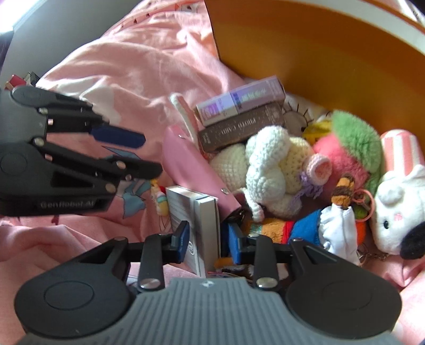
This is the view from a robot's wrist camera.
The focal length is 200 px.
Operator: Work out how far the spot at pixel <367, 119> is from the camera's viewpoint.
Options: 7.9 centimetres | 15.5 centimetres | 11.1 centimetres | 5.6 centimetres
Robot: 15.5 centimetres
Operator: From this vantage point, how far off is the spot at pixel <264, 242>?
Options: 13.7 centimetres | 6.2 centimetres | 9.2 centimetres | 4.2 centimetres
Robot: 9.2 centimetres
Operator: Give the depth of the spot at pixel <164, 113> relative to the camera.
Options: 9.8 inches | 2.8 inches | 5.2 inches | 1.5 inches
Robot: 9.8 inches
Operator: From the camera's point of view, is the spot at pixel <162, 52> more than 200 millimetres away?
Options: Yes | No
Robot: Yes
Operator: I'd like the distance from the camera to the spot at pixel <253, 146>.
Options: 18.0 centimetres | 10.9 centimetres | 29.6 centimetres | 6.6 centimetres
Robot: 18.0 centimetres
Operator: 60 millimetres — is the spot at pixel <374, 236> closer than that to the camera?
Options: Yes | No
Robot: No
